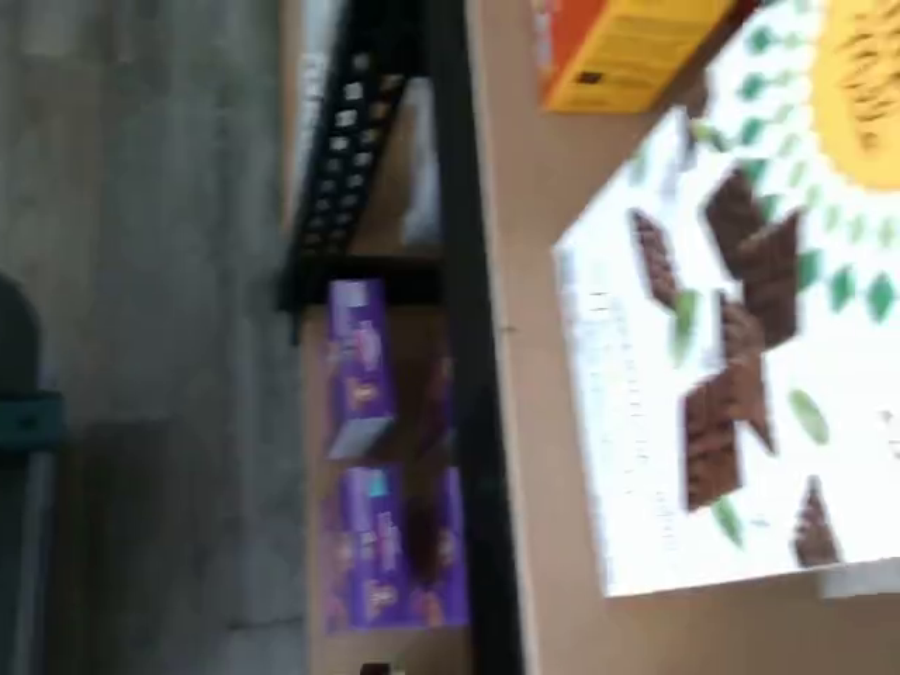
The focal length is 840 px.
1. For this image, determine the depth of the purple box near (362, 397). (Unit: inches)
30.9 inches
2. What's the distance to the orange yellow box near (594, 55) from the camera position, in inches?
13.6 inches
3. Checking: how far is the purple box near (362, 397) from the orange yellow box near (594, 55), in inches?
19.3 inches
